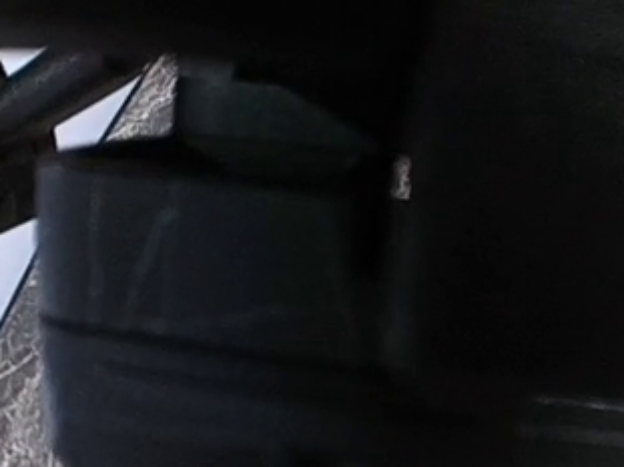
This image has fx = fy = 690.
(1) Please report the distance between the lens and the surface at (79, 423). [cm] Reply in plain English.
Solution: Maybe 3.5 cm.
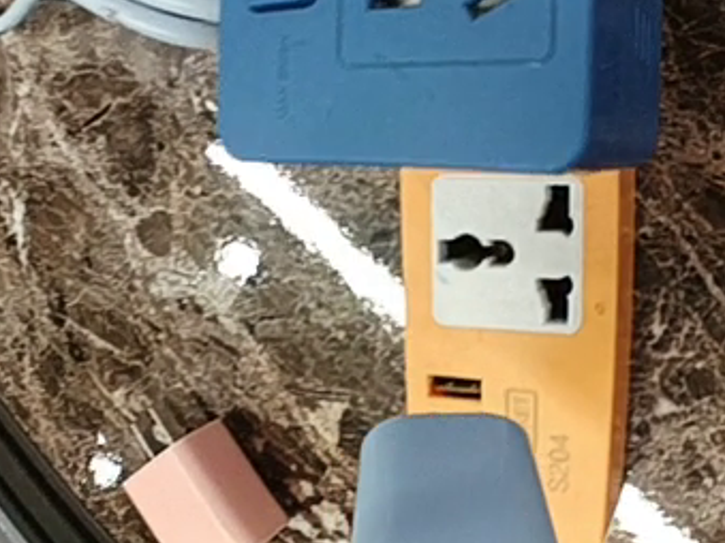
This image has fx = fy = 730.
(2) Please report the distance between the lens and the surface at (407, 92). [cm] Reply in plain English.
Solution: Maybe 9.5 cm.
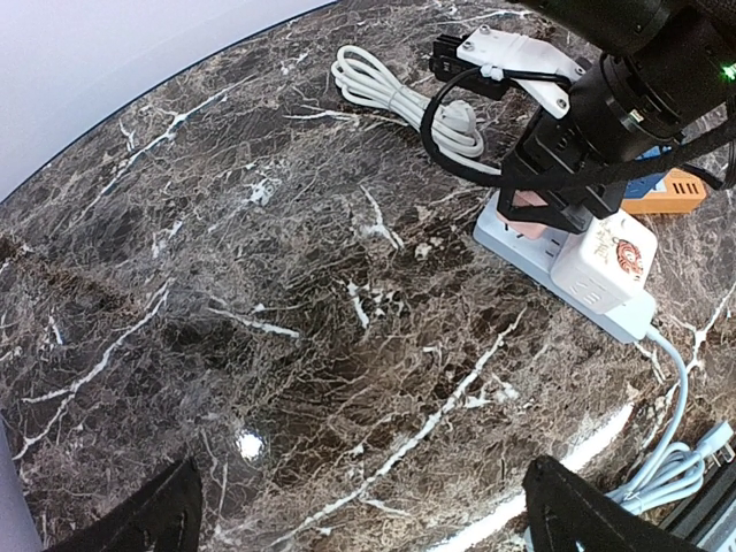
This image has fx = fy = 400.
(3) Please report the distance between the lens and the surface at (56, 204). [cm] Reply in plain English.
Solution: Maybe 38.4 cm.
